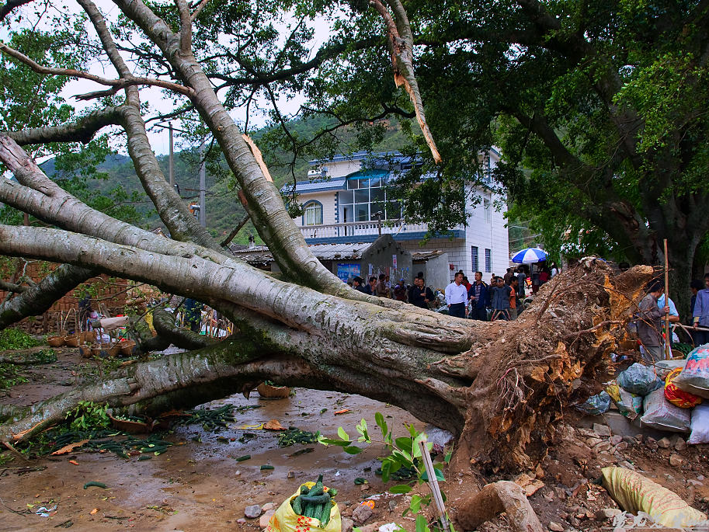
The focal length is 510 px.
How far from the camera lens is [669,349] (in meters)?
5.64

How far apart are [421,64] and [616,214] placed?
423 cm

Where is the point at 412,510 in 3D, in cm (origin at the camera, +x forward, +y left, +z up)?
(226, -26, -108)

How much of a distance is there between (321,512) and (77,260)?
11.2 ft

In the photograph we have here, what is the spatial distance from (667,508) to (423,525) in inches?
62.1

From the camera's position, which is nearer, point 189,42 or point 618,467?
point 618,467

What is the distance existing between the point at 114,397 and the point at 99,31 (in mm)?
4609

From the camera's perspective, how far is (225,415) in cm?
632

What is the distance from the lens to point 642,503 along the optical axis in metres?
2.91

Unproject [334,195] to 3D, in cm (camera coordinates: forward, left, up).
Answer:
(2499, 99, 346)

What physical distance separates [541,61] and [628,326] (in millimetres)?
6510

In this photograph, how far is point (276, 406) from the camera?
7.13m

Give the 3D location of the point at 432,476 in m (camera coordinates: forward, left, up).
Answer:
(2.18, -0.33, -0.90)

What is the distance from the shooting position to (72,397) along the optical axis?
4.89 m

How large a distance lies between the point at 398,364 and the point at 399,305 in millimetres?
660

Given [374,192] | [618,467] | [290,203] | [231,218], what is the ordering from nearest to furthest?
[618,467], [290,203], [374,192], [231,218]

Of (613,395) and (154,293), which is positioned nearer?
(613,395)

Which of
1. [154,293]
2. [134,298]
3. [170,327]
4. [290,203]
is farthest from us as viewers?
[154,293]

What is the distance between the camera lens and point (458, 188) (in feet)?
35.6

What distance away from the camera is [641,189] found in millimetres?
8831

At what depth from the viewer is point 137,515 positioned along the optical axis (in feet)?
11.1

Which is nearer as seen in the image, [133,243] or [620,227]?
[133,243]

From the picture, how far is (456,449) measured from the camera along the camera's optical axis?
3285mm
